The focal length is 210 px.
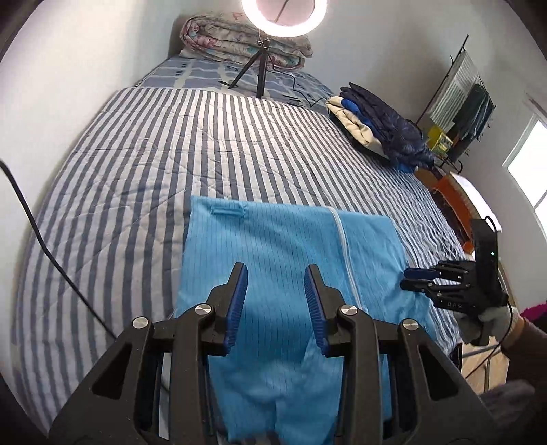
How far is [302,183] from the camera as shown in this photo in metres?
0.356

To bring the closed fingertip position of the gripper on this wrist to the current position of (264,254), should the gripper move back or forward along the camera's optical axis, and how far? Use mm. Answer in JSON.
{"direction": "forward", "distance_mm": 90}

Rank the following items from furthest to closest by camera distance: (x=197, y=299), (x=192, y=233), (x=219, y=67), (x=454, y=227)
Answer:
1. (x=454, y=227)
2. (x=219, y=67)
3. (x=192, y=233)
4. (x=197, y=299)

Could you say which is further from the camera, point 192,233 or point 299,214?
point 299,214

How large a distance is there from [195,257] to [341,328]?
163 millimetres

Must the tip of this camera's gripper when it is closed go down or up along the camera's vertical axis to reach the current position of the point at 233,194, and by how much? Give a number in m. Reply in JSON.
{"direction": "up", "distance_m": 0.065}

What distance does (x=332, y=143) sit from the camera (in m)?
0.528

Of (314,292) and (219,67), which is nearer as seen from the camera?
(314,292)

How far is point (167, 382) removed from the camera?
0.387 ft

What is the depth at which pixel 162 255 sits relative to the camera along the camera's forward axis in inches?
7.76

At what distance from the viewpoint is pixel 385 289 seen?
9.12 inches

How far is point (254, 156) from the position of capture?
1.177 ft

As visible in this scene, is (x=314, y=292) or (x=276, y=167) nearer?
(x=314, y=292)

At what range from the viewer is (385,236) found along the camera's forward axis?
28.9 cm

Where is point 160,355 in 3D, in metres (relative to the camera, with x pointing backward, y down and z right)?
(-0.061, 0.055, -0.045)

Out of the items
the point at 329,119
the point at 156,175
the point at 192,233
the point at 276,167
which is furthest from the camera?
the point at 329,119

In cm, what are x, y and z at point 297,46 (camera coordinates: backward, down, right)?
(-89.2, -95.5, 12.6)

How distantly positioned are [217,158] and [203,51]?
3.228ft

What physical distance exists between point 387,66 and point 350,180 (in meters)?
1.827

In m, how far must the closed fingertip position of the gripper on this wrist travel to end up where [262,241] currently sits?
0.100

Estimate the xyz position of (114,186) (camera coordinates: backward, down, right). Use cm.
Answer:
(-22.0, -4.1, -21.5)

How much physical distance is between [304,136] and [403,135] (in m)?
0.314

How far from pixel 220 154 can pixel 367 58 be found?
183.4cm

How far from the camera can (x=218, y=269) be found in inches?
7.64

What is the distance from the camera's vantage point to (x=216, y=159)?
12.66 inches

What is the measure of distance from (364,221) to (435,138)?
2.441 meters

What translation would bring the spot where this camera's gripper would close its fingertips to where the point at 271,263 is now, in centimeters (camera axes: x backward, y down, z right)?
(-8.5, 1.3, -0.3)
